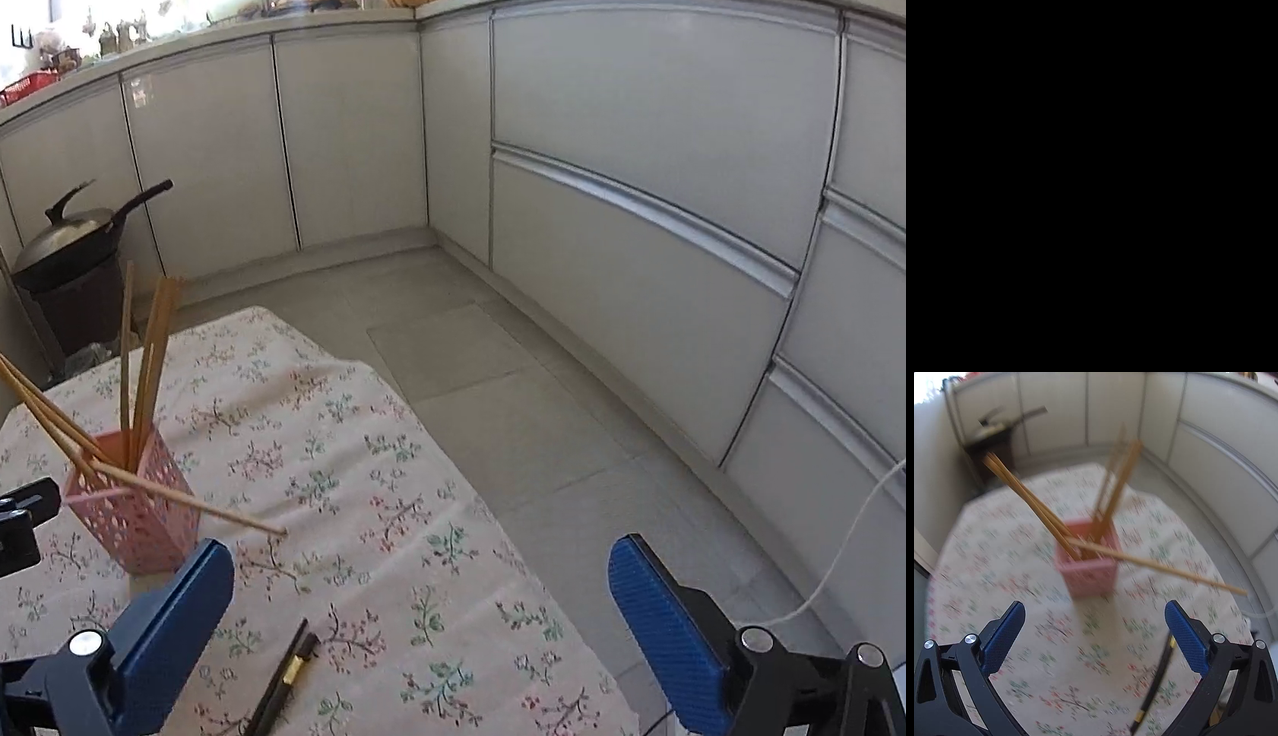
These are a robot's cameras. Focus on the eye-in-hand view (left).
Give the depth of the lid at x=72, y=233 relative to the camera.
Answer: 749 millimeters.
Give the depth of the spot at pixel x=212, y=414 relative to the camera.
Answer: 453 millimeters.
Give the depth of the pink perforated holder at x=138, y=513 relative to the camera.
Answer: 265 millimeters.
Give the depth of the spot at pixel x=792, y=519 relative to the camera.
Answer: 498 millimeters.
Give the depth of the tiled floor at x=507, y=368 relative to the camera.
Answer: 983 millimeters.
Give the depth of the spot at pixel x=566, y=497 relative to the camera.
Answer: 709 millimeters.
